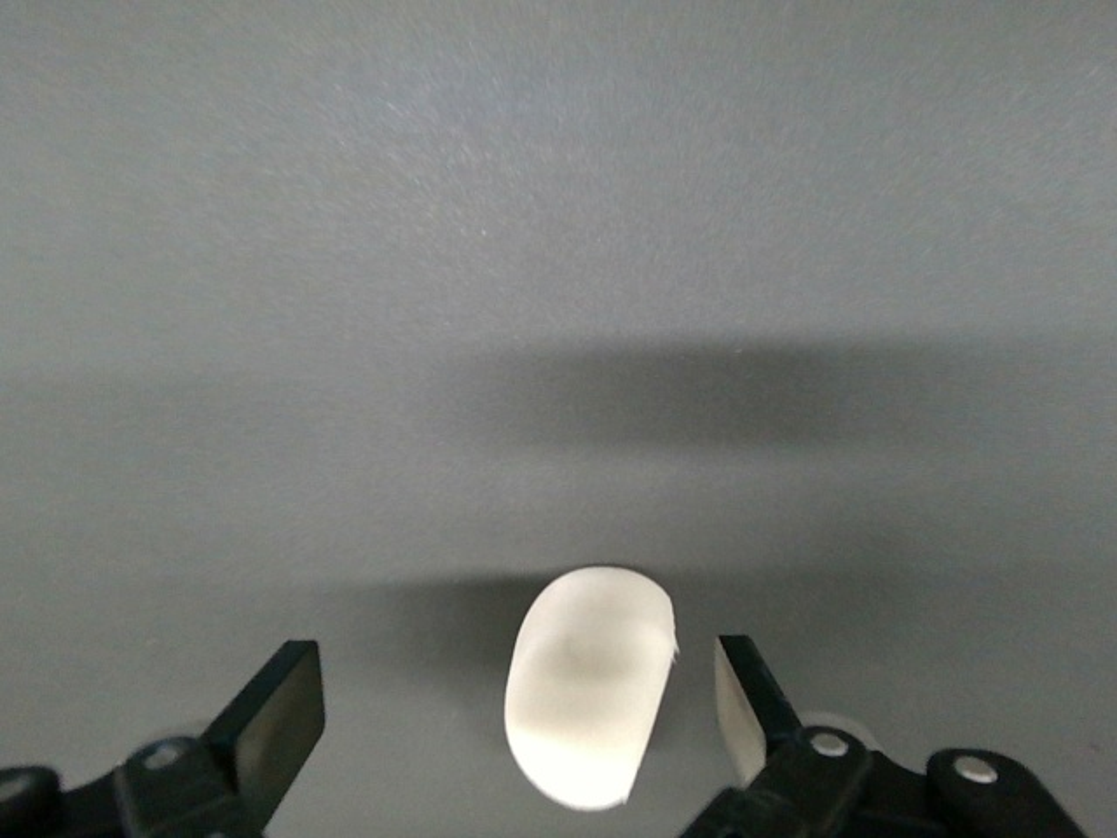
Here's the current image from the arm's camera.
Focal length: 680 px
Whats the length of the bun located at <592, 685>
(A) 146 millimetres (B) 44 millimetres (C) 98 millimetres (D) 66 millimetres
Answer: D
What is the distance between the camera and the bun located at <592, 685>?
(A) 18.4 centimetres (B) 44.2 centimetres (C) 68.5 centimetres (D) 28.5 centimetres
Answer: A
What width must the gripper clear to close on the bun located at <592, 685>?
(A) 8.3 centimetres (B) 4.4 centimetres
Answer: B
